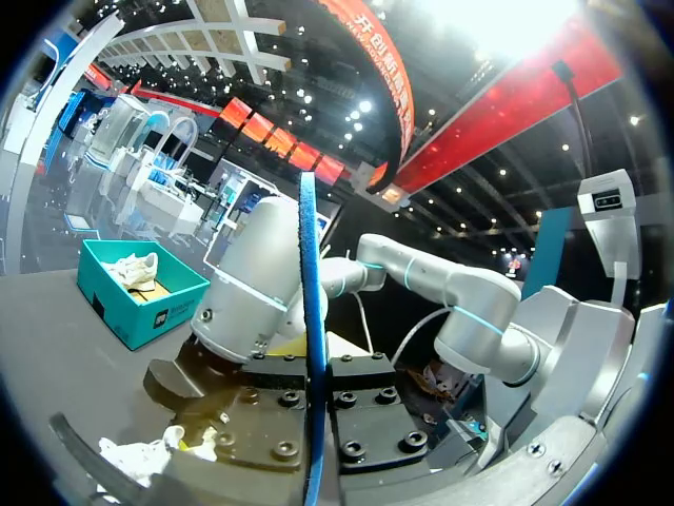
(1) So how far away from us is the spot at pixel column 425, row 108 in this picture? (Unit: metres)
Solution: 3.928 metres
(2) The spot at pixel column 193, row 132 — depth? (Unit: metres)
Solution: 4.605 metres
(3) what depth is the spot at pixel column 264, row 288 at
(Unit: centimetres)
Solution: 21.4 centimetres
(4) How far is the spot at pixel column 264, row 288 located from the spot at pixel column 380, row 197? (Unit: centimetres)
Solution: 656.0 centimetres
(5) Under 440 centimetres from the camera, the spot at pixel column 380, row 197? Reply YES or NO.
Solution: NO
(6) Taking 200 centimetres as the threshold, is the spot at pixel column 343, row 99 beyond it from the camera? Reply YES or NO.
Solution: YES
